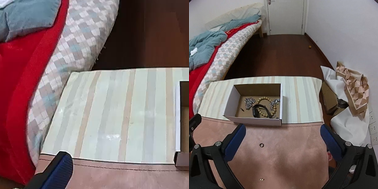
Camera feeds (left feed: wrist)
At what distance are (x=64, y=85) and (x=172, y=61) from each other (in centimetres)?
76.5

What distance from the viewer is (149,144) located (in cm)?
29.8

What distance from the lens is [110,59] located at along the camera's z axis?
114.8 cm

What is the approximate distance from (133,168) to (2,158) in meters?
0.350

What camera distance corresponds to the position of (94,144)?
1.087ft

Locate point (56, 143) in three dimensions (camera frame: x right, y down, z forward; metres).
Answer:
(-0.078, 0.093, 0.357)

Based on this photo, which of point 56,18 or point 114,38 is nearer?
point 56,18

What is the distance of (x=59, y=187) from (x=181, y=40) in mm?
1207

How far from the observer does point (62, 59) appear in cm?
47.7

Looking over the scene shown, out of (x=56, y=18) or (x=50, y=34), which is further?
(x=56, y=18)

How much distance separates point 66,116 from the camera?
0.390 m

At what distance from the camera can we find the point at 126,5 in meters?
1.570

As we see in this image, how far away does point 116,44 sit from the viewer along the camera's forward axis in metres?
1.226

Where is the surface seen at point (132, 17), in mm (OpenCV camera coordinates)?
(280, -617, 1402)

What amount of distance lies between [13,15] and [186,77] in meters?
0.600

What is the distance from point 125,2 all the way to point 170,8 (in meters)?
0.448

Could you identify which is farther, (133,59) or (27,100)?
(133,59)

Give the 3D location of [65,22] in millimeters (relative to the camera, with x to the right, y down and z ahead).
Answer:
(-108, -238, 598)

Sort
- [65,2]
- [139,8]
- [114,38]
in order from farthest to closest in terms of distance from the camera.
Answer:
[139,8] → [114,38] → [65,2]

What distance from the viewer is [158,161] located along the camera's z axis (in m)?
0.274

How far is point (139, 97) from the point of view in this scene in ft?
1.190

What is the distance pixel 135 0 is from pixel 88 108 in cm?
156.8

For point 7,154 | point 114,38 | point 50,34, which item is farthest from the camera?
point 114,38
